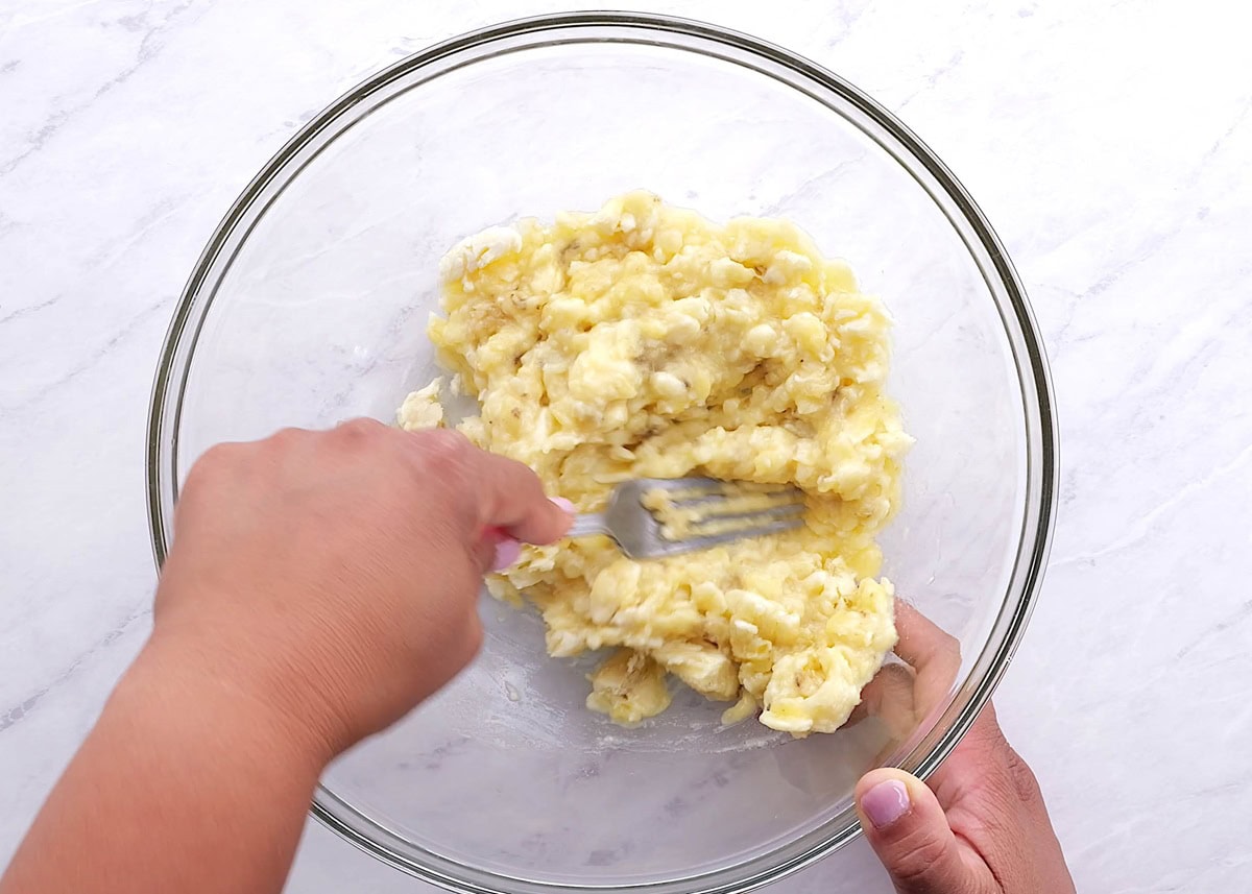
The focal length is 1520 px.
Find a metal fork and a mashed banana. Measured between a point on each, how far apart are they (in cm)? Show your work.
Metal fork: pixel (689, 513), depth ≈ 44.7 cm
Mashed banana: pixel (670, 407), depth ≈ 45.2 cm
Offset in the image plane ≈ 3.2 cm
Depth offset = 45.2 - 44.7 = 0.5 cm
Straight-line distance = √(offset in the image plane² + depth offset²) = √(3.2² + 0.5²) = 3.2 cm
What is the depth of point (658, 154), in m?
0.489
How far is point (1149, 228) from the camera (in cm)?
52.3
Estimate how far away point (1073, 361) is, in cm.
52.0
